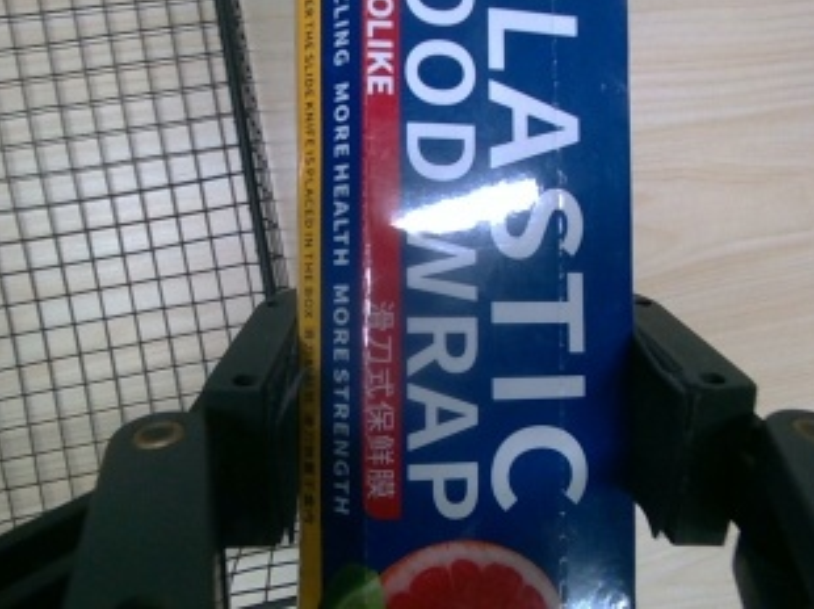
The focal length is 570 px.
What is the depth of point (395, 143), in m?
0.080
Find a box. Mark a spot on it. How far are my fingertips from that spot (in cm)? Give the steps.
Where the fingertips would meet: pixel (448, 332), depth ≈ 11.4 cm
Box: pixel (466, 166), depth ≈ 8.1 cm
Ahead = object depth − fingertip depth = 8.1 − 11.4 = -3.3 cm
Right of the fingertips ≈ 0.0 cm
Down from the fingertips ≈ -2.6 cm
Straight-line distance = √(ahead² + right² + down²) = √((-3.3)² + 0.0² + (-2.6)²) = 4.2 cm
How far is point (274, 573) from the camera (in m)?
0.259
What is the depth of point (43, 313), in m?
0.242
